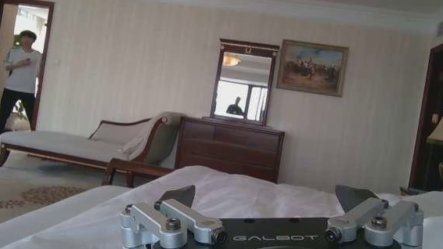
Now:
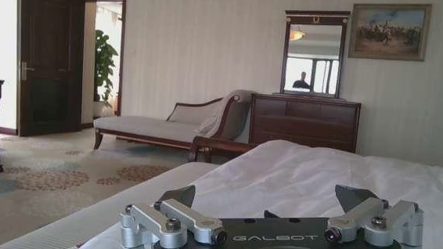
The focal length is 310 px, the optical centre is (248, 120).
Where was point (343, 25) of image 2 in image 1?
[272, 58]
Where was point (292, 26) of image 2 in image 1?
[225, 53]
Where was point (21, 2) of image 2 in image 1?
out of view
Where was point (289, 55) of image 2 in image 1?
[225, 80]
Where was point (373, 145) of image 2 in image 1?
[295, 171]
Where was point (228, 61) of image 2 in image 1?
[160, 82]
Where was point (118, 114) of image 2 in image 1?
[33, 129]
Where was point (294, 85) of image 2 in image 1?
[228, 110]
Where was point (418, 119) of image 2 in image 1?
[335, 149]
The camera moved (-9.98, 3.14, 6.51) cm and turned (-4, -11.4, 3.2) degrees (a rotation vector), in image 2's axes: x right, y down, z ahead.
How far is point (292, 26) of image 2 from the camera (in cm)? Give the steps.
Match in image 1: (225, 53)
Lens distortion: small
Without the rotation = (225, 53) rotated by (4, 11.4, -3.2) degrees = (283, 29)
Parallax in x = 283 - 292 = -9 px, too small to triangulate
Estimated depth ~ 359.4 cm
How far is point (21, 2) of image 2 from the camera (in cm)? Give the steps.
Match in image 1: out of view, so can't triangulate
Estimated depth ~ 376.1 cm
